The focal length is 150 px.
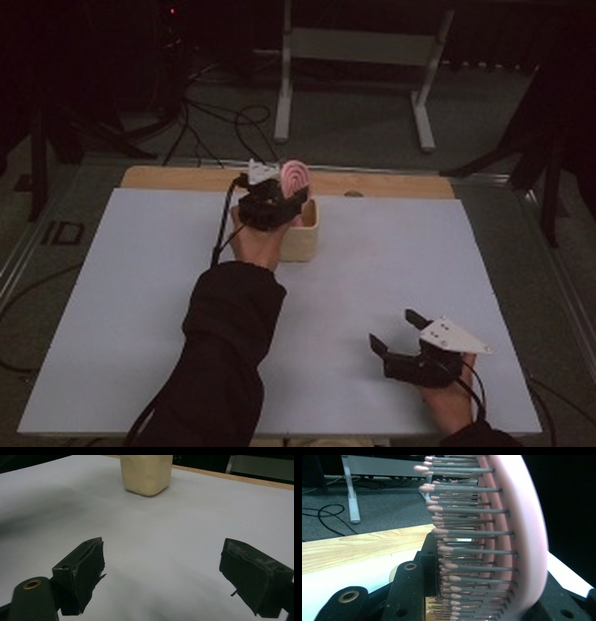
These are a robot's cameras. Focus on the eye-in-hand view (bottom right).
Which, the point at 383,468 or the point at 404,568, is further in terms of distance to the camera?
the point at 383,468

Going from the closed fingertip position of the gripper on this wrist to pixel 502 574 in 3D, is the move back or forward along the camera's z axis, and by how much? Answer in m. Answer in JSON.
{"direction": "back", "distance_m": 0.052}

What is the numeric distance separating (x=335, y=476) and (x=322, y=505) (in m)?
0.45

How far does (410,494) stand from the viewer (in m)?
1.76

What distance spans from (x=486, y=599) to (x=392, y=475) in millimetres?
1643

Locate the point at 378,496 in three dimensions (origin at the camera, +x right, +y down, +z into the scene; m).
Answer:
(-0.745, -0.443, 1.571)

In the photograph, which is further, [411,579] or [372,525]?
[372,525]

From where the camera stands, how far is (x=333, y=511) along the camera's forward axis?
4.072 feet

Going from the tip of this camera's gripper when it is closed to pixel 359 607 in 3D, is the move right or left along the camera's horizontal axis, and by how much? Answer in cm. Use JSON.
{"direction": "left", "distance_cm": 4.2}

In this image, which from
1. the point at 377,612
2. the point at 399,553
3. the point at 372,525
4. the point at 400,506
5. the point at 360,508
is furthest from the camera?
the point at 400,506

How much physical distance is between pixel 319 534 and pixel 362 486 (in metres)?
0.80

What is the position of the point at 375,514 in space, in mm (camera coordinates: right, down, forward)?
(-661, -211, 1343)

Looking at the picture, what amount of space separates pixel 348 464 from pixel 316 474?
24.1 centimetres

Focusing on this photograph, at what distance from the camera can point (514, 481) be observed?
48 millimetres

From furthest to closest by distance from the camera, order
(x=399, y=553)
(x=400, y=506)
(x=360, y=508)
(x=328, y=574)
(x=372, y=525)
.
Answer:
(x=400, y=506)
(x=360, y=508)
(x=372, y=525)
(x=399, y=553)
(x=328, y=574)

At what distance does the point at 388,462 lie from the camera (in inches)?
54.00

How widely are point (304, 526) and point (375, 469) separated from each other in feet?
2.34

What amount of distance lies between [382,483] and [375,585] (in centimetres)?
183.9

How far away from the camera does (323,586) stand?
21.9 cm

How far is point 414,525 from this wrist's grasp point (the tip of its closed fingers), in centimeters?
129.9

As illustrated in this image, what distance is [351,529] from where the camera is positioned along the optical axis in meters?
1.15

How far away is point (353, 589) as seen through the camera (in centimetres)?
6.3

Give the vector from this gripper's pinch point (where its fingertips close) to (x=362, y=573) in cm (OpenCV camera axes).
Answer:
(-15.3, 5.1, 13.4)

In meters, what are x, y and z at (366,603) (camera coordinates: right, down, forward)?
(-0.032, 0.025, 0.058)

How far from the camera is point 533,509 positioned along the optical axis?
0.05 m

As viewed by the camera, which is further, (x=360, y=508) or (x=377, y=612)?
(x=360, y=508)

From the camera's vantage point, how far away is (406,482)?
1.95 meters
